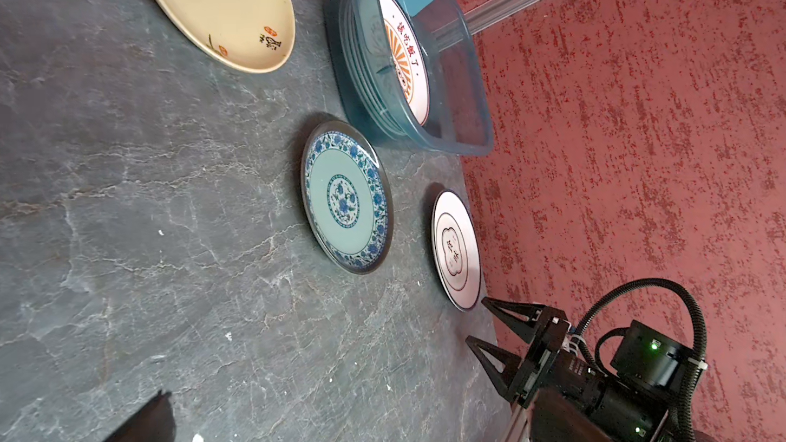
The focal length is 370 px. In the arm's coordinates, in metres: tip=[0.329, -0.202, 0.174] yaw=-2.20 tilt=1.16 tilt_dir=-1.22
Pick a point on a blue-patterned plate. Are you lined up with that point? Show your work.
Blue-patterned plate: pixel (344, 184)
Spot straight below the gripper: (93, 395)
Offset right in the image ≈ 0.193 m
Offset up in the image ≈ 0.181 m
Image right, in the arm's axes = (cos(yaw), sin(yaw)) = (cos(-2.20), sin(-2.20)) = (-0.589, -0.808)
Image up, in the arm's axes = (-sin(yaw), cos(yaw)) = (0.808, -0.589)
Move = offset right × image right + offset up × image up = 0.193 × (-0.589, -0.808) + 0.181 × (0.808, -0.589) = (0.033, -0.263) m
Target = tip + move = (0.329, -0.202) + (0.033, -0.263) = (0.362, -0.465) m
Distance to move = √(0.033² + (-0.263)²) = 0.265 m
Lined up (within 0.02 m)? 0.265 ≥ 0.02, so no
